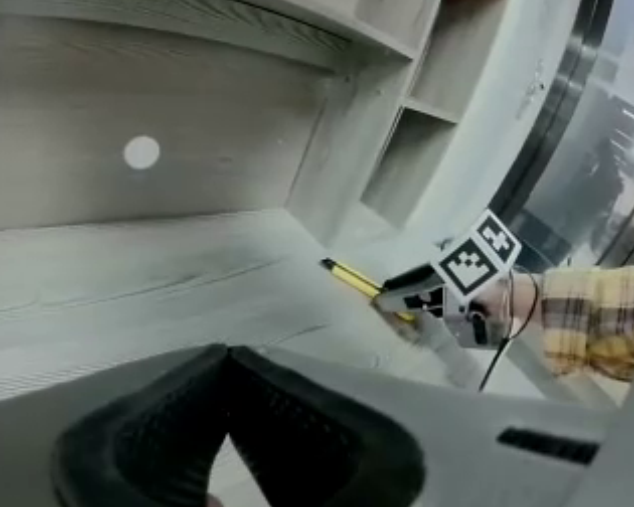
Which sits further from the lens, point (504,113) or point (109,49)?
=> point (504,113)
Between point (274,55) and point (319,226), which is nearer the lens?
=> point (274,55)
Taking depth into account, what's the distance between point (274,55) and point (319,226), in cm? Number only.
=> 30.2
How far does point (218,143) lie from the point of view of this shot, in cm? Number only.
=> 41.5
